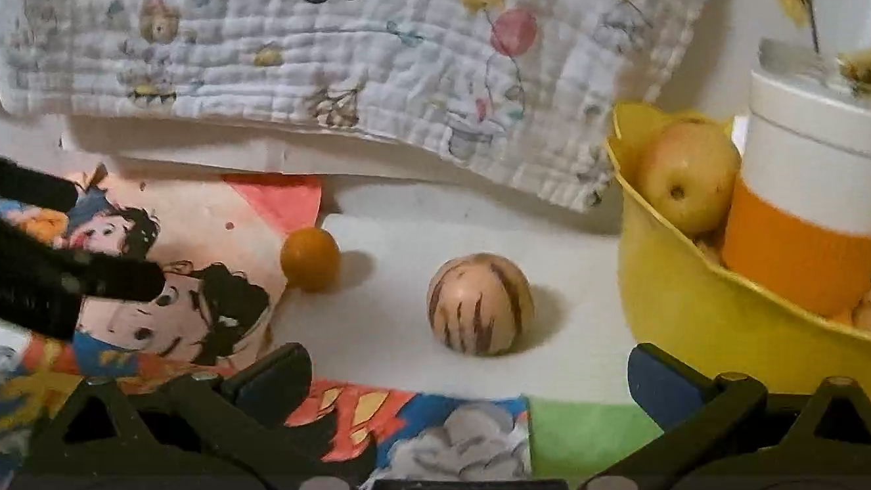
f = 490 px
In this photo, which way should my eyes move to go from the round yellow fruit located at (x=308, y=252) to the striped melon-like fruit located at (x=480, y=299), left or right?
Right

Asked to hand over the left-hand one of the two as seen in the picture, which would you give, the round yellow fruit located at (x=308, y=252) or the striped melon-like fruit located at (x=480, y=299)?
The round yellow fruit

